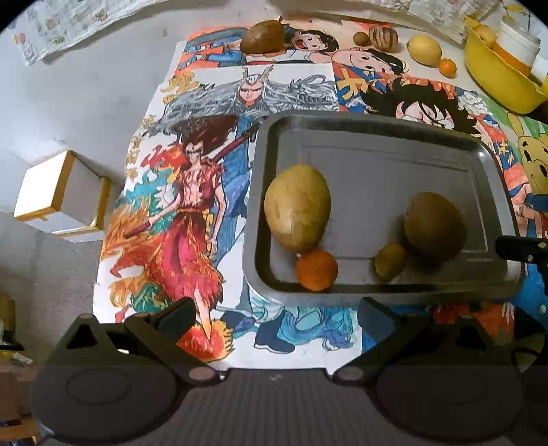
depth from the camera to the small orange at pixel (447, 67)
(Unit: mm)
Roughly 276 mm

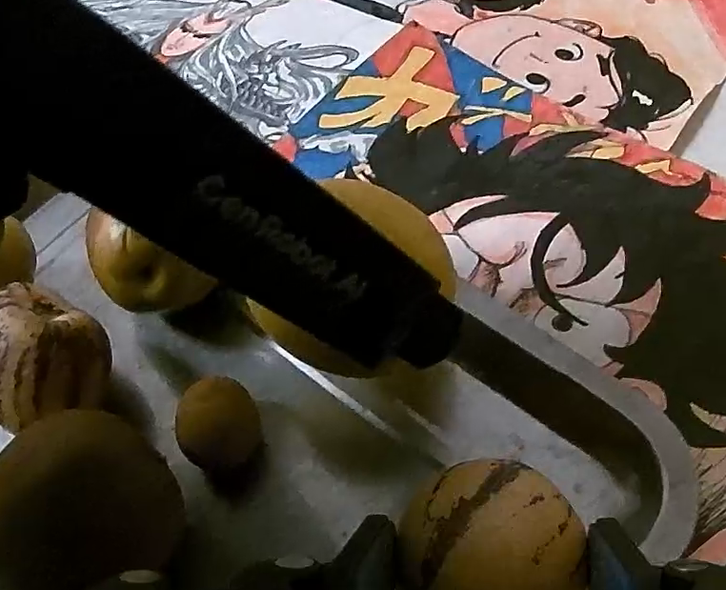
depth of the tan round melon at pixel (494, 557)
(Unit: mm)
Roughly 119 mm

